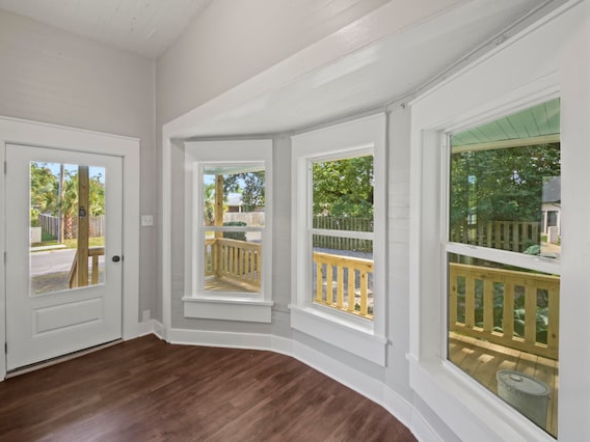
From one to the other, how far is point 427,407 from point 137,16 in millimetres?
3682

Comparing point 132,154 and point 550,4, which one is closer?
point 550,4

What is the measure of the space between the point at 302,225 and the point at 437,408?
64.6 inches

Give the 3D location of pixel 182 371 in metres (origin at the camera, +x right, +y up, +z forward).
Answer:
(-0.97, -1.30, 2.46)

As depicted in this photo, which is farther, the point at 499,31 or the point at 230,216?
the point at 230,216

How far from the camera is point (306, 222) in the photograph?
273cm

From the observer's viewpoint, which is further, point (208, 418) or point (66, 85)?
point (66, 85)

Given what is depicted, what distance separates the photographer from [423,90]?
5.74 ft

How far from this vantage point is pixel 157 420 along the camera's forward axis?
6.18ft

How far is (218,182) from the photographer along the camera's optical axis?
10.00 ft

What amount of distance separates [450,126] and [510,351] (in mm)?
1198

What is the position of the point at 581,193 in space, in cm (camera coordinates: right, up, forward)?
(93, 9, 97)

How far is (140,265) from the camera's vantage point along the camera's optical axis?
3137mm

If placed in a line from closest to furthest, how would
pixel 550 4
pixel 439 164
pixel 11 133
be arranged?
pixel 550 4 < pixel 439 164 < pixel 11 133

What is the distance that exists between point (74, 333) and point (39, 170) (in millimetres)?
1552

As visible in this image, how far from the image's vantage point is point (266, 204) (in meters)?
2.85

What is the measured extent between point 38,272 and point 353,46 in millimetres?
3075

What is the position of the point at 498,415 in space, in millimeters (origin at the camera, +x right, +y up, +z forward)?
(935, -899, 1363)

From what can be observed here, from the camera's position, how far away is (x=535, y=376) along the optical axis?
1300 mm

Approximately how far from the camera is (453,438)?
1.56 metres

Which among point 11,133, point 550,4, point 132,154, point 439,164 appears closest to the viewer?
point 550,4

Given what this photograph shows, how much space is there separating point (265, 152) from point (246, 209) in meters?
0.61

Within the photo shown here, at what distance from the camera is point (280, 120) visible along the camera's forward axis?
7.89 ft
